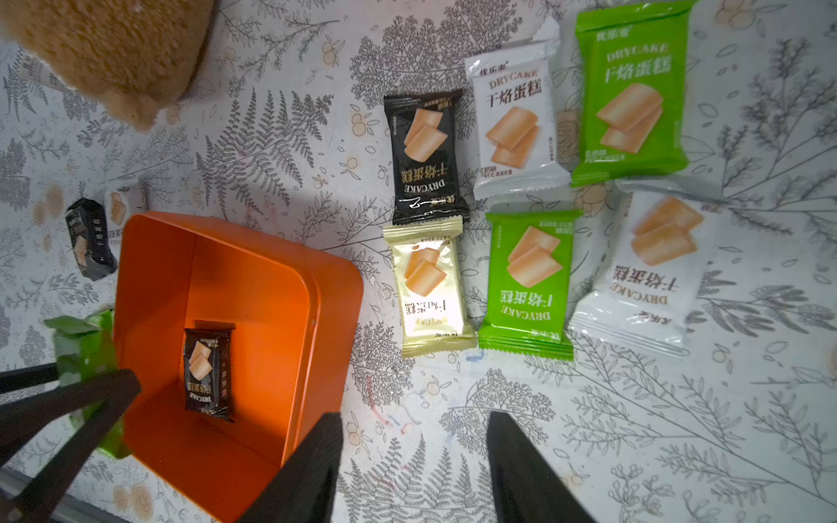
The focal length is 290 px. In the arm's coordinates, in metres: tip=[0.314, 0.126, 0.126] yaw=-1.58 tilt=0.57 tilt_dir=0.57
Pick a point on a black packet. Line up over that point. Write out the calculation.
Black packet: at (428, 198)
Going straight down, the gripper lands at: (465, 349)
Offset right in the picture: about -0.025 m
Offset up in the picture: about 0.089 m
Picture right, in the arm's axes = (cos(yaw), sin(yaw)) = (cos(-1.58), sin(-1.58)) = (-0.009, -1.000)
Picture up, in the arm's axes = (-sin(yaw), cos(yaw)) = (1.000, -0.009)
Move = offset right * picture right + offset up * picture up = -0.025 * (-0.009, -1.000) + 0.089 * (1.000, -0.009) = (0.089, 0.024) m
Goal = tip + move = (0.314, 0.126) + (0.089, 0.024) = (0.403, 0.150) m
Length of the move = sqrt(0.089^2 + 0.024^2) = 0.092 m
Lined up before the move (within 0.02 m)? 0.092 >= 0.02, so no
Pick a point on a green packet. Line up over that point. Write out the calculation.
Green packet: at (632, 39)
Going straight down, the gripper lands at: (465, 349)
Offset right in the picture: about 0.085 m
Offset up in the picture: about 0.159 m
Picture right, in the arm's axes = (cos(yaw), sin(yaw)) = (cos(-1.58), sin(-1.58)) = (-0.009, -1.000)
Picture up, in the arm's axes = (-sin(yaw), cos(yaw)) = (1.000, -0.009)
Move = offset right * picture right + offset up * picture up = 0.085 * (-0.009, -1.000) + 0.159 * (1.000, -0.009) = (0.158, -0.086) m
Goal = tip + move = (0.314, 0.126) + (0.158, -0.086) = (0.472, 0.040) m
Length of the move = sqrt(0.158^2 + (-0.086)^2) = 0.180 m
Lined up before the move (within 0.02 m)? 0.180 >= 0.02, so no
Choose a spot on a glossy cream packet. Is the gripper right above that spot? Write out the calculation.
Glossy cream packet: at (423, 244)
Going straight down, the gripper lands at: (465, 349)
Offset right in the picture: about -0.028 m
Offset up in the picture: about 0.062 m
Picture right, in the arm's axes = (cos(yaw), sin(yaw)) = (cos(-1.58), sin(-1.58)) = (-0.009, -1.000)
Picture up, in the arm's axes = (-sin(yaw), cos(yaw)) = (1.000, -0.009)
Move = offset right * picture right + offset up * picture up = -0.028 * (-0.009, -1.000) + 0.062 * (1.000, -0.009) = (0.062, 0.027) m
Goal = tip + move = (0.314, 0.126) + (0.062, 0.027) = (0.376, 0.153) m
Length of the move = sqrt(0.062^2 + 0.027^2) = 0.068 m
Lined up (within 0.02 m)? 0.068 >= 0.02, so no
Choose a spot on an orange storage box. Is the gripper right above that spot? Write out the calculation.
Orange storage box: at (202, 269)
Going straight down, the gripper lands at: (465, 349)
Offset right in the picture: about -0.253 m
Offset up in the picture: about 0.043 m
Picture right, in the arm's axes = (cos(yaw), sin(yaw)) = (cos(-1.58), sin(-1.58)) = (-0.009, -1.000)
Picture up, in the arm's axes = (-sin(yaw), cos(yaw)) = (1.000, -0.009)
Move = offset right * picture right + offset up * picture up = -0.253 * (-0.009, -1.000) + 0.043 * (1.000, -0.009) = (0.045, 0.253) m
Goal = tip + move = (0.314, 0.126) + (0.045, 0.253) = (0.359, 0.379) m
Length of the move = sqrt(0.045^2 + 0.253^2) = 0.257 m
Lined up (within 0.02 m)? 0.257 >= 0.02, so no
